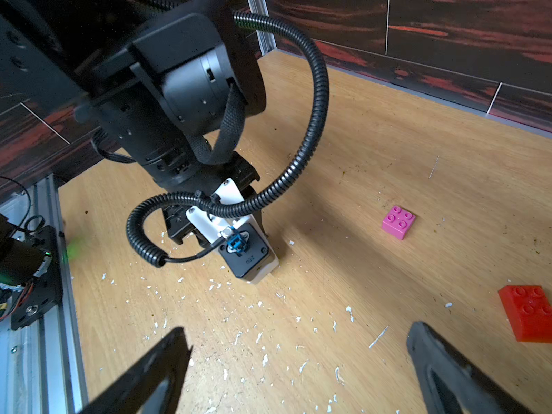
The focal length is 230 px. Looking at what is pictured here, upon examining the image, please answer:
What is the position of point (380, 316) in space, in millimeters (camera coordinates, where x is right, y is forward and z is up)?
(123, 264, -119)

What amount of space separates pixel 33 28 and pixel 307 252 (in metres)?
0.306

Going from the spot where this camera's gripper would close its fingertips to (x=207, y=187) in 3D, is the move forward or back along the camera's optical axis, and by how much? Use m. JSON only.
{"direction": "forward", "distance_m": 0.122}

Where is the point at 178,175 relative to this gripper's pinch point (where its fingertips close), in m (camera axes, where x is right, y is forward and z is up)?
(-0.090, 0.109, 0.075)

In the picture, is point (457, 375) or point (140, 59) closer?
point (457, 375)

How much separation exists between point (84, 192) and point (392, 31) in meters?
0.757

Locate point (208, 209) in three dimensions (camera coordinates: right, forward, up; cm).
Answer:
(-5.2, 18.8, -0.2)

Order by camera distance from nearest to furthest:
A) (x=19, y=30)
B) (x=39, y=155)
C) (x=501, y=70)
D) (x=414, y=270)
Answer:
(x=19, y=30) < (x=414, y=270) < (x=501, y=70) < (x=39, y=155)

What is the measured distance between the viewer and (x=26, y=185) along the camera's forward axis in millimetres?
658

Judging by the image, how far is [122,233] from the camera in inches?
18.33

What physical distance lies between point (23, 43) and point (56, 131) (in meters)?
0.658

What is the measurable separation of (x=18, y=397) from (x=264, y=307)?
34.5 centimetres

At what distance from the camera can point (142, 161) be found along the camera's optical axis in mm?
194

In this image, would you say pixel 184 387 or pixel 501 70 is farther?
pixel 501 70

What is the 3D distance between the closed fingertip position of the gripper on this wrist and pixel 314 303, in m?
0.212

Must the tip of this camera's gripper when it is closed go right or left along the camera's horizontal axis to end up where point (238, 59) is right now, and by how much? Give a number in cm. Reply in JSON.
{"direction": "left", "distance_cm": 3.1}

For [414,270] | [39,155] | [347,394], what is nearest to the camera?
[347,394]

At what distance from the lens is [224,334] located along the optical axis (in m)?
0.304

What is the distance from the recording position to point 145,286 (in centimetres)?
38.0

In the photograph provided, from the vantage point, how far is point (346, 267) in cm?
30.6

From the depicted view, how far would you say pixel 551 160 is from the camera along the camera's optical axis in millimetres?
307

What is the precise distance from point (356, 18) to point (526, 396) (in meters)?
0.625

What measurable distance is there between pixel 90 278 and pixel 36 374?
0.127 metres

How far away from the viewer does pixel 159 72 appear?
0.153 m

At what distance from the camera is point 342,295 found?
0.288 meters

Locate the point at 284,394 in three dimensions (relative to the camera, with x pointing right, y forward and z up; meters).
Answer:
(0.010, 0.252, -0.188)

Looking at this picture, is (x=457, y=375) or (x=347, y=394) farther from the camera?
(x=347, y=394)
